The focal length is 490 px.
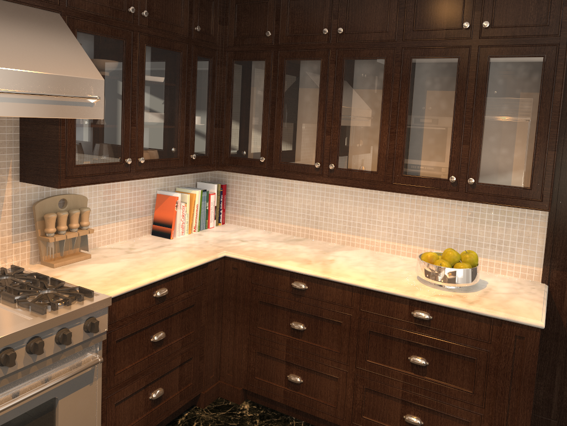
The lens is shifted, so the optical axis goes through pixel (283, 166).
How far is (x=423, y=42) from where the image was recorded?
2580 millimetres

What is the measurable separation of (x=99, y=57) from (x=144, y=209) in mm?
1113

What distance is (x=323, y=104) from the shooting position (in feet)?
9.47

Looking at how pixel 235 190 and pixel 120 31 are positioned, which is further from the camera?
pixel 235 190

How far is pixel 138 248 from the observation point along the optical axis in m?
2.88

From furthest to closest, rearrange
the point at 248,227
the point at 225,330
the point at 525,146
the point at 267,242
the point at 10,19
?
the point at 248,227
the point at 267,242
the point at 225,330
the point at 525,146
the point at 10,19

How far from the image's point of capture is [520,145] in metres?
2.39

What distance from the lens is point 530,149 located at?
237cm

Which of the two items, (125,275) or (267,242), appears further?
(267,242)

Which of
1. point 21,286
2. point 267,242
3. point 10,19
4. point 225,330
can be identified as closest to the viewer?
point 10,19

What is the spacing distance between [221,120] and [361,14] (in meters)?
1.13

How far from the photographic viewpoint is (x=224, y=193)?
11.8ft

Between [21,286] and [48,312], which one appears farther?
[21,286]

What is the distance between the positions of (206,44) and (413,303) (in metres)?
1.95

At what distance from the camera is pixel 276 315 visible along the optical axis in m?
2.79

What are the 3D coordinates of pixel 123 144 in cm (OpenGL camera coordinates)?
(-84, 12, -257)

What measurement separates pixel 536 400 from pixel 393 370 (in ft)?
2.98

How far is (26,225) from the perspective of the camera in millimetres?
2459

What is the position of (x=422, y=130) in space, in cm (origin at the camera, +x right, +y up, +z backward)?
(74, 20, -261)

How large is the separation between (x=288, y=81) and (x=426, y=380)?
1802mm

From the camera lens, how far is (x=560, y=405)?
2708 millimetres

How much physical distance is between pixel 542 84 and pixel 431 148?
0.60 meters

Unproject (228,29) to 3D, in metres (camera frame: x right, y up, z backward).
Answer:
(-0.36, 0.90, -3.19)
